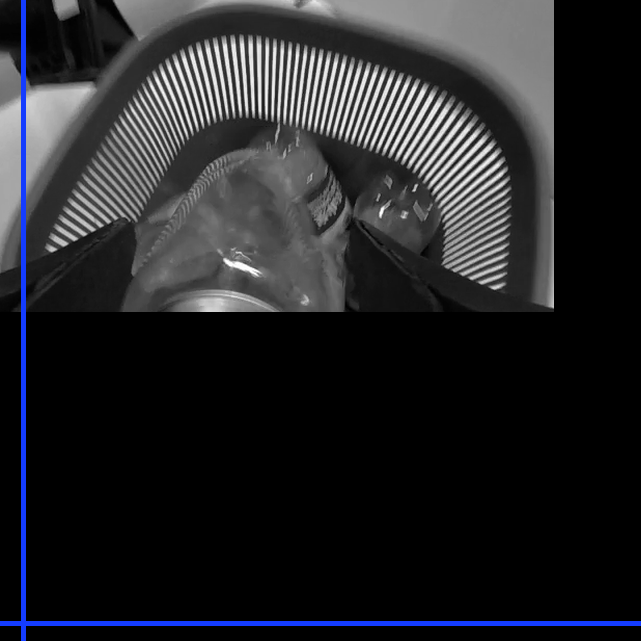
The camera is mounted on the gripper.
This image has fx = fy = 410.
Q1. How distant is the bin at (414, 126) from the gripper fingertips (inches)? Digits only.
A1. 7.1

